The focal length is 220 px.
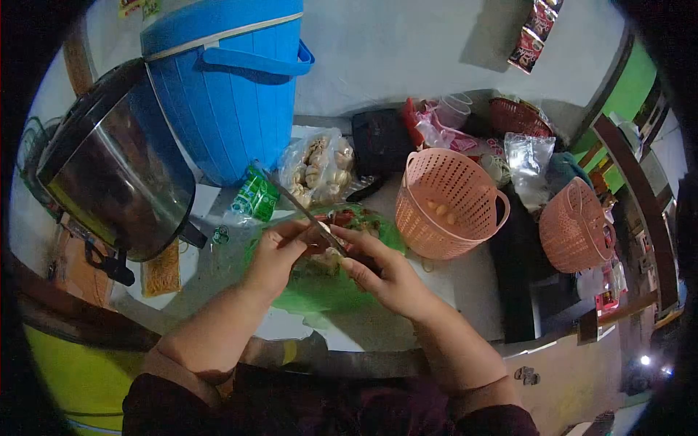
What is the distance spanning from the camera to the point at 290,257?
0.875 ft

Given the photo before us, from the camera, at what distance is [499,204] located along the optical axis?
0.32 meters

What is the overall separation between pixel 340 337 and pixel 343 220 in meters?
0.20

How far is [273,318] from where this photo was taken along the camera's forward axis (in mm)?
319

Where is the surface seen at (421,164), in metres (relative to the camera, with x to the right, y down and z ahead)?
(0.127, -0.118, 0.384)

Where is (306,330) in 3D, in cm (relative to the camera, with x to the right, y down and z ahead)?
(-7.0, 15.6, 31.4)

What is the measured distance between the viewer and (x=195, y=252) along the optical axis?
34.3 centimetres

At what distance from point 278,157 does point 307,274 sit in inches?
9.00

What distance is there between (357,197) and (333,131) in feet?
0.48

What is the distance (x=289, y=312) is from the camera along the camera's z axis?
0.32 metres

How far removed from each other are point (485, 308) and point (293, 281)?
1.171 feet

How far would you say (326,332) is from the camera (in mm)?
318

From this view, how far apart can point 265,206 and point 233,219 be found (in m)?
0.07

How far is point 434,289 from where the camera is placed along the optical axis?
37.8 centimetres

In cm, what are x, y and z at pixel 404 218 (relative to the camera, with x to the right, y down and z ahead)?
(8.3, -1.6, 35.0)

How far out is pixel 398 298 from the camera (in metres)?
0.24

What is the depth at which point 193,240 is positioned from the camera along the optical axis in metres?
0.35
